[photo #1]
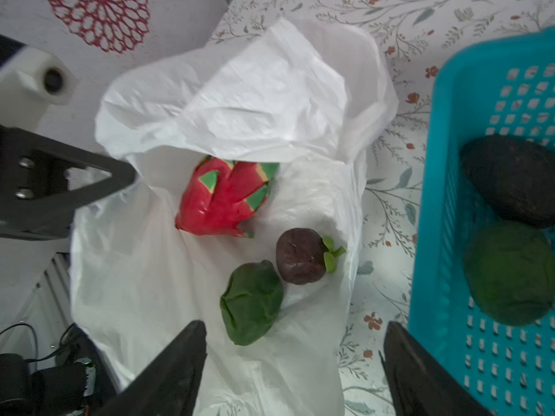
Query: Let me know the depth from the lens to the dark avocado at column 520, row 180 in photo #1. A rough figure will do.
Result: 7 inches
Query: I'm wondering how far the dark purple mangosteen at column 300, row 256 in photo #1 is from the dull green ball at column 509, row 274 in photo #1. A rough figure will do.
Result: 7 inches
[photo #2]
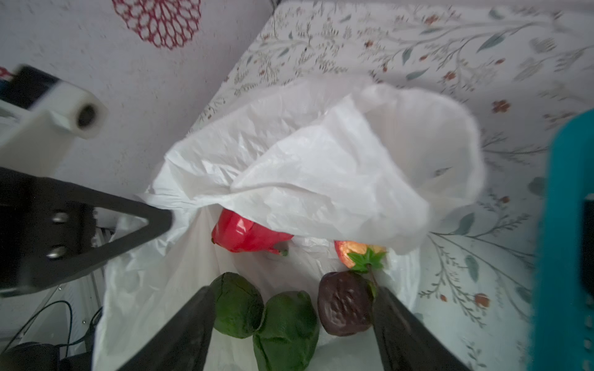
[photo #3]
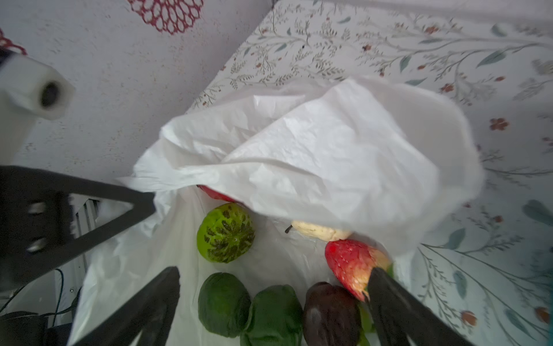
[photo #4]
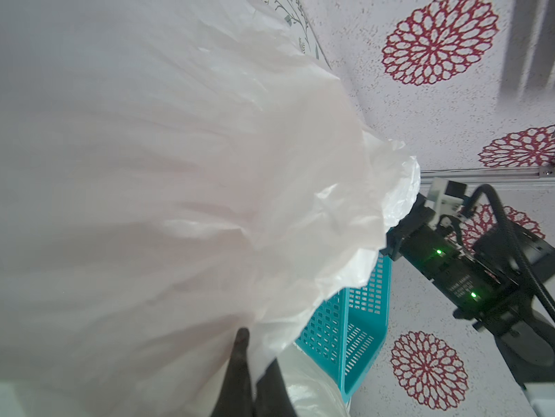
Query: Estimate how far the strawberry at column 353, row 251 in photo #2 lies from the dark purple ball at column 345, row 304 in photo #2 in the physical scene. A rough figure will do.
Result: 2 inches
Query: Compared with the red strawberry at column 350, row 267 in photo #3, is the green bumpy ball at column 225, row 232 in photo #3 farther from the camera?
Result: Yes
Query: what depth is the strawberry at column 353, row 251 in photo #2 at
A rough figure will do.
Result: 8 inches
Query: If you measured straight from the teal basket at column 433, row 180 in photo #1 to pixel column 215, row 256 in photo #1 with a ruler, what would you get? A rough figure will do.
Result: 11 inches
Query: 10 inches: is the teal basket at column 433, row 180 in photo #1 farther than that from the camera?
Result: No
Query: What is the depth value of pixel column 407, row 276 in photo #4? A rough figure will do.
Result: 31 inches
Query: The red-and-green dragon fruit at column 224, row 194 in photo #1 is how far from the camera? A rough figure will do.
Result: 11 inches
